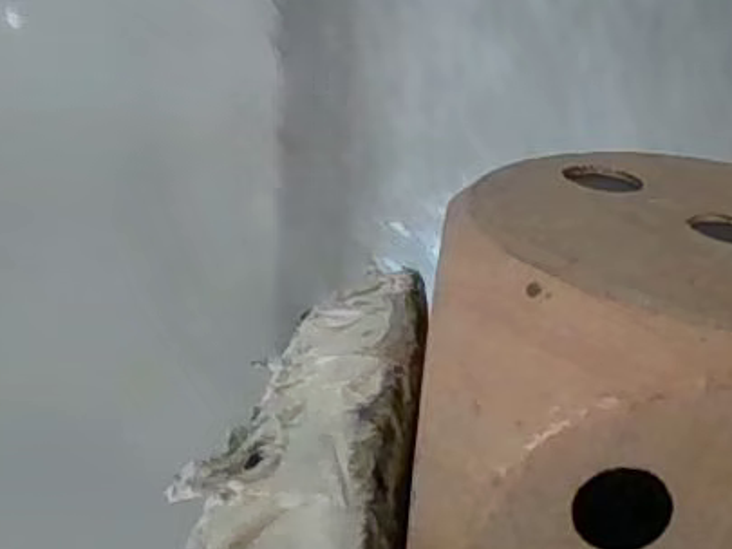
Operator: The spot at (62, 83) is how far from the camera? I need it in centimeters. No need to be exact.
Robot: 22
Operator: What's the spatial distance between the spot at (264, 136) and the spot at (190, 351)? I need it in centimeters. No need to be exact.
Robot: 5
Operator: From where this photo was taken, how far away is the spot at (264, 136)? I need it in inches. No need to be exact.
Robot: 8
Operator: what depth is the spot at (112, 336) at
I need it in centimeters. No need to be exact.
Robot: 24
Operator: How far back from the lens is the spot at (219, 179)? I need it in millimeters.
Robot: 211
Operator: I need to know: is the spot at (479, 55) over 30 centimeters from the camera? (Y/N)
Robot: N
